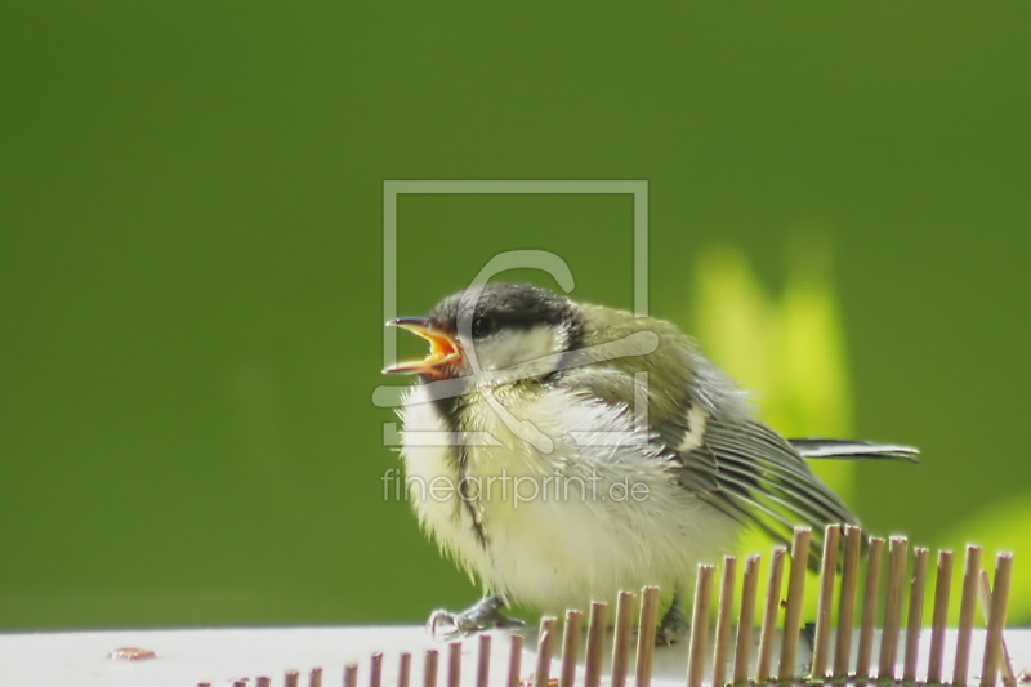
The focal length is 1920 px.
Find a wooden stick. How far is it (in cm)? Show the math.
Position in the image: (794, 603)
Opposite edges: (785, 679), (803, 527)
Apparent size = √((803 - 785)² + (679 - 527)²) = 153 px
Actual size ≈ 2.6 cm
Depth = focal length × actual size / apparent size = 1920 × 2.6 / 153 = 32.6 cm
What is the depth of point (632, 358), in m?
0.432
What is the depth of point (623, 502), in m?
0.404
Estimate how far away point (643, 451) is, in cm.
41.2
